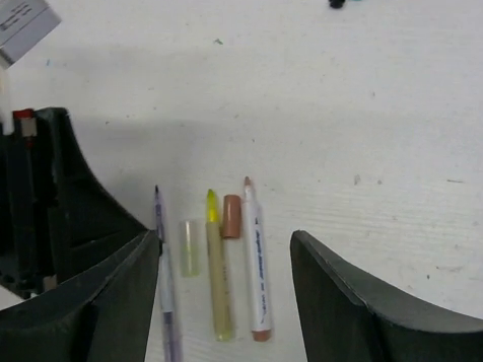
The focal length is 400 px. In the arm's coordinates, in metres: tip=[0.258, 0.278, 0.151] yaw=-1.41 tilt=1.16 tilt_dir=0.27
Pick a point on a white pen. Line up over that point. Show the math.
White pen: at (256, 261)
Where the gripper would land: (272, 259)
Offset right in the image ≈ -0.011 m
Offset up in the image ≈ -0.002 m
Image right, in the arm's axes = (cos(yaw), sin(yaw)) = (cos(-1.41), sin(-1.41)) = (0.160, -0.987)
Image up, in the arm's axes = (-sin(yaw), cos(yaw)) = (0.987, 0.160)
Move = offset right × image right + offset up × image up = -0.011 × (0.160, -0.987) + (-0.002) × (0.987, 0.160) = (-0.004, 0.011) m
Target = tip + move = (0.258, 0.278) + (-0.004, 0.011) = (0.254, 0.289) m
Distance to move = √((-0.004)² + 0.011²) = 0.012 m
Lined up already (within 0.02 m)? 0.012 < 0.02, so yes
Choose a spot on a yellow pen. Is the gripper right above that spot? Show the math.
Yellow pen: at (220, 294)
Where the gripper would land: (272, 259)
Offset right in the image ≈ -0.035 m
Offset up in the image ≈ -0.024 m
Image right, in the arm's axes = (cos(yaw), sin(yaw)) = (cos(-1.41), sin(-1.41)) = (0.160, -0.987)
Image up, in the arm's axes = (-sin(yaw), cos(yaw)) = (0.987, 0.160)
Move = offset right × image right + offset up × image up = -0.035 × (0.160, -0.987) + (-0.024) × (0.987, 0.160) = (-0.029, 0.031) m
Target = tip + move = (0.258, 0.278) + (-0.029, 0.031) = (0.229, 0.309) m
Distance to move = √((-0.029)² + 0.031²) = 0.042 m
Lined up (within 0.02 m)? 0.042 ≥ 0.02, so no
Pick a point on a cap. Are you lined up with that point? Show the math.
Cap: at (231, 231)
Where the gripper would land: (272, 259)
Offset right in the image ≈ -0.026 m
Offset up in the image ≈ 0.018 m
Image right, in the arm's axes = (cos(yaw), sin(yaw)) = (cos(-1.41), sin(-1.41)) = (0.160, -0.987)
Image up, in the arm's axes = (-sin(yaw), cos(yaw)) = (0.987, 0.160)
Move = offset right × image right + offset up × image up = -0.026 × (0.160, -0.987) + 0.018 × (0.987, 0.160) = (0.014, 0.029) m
Target = tip + move = (0.258, 0.278) + (0.014, 0.029) = (0.272, 0.307) m
Distance to move = √(0.014² + 0.029²) = 0.032 m
Lined up (within 0.02 m)? 0.032 ≥ 0.02, so no
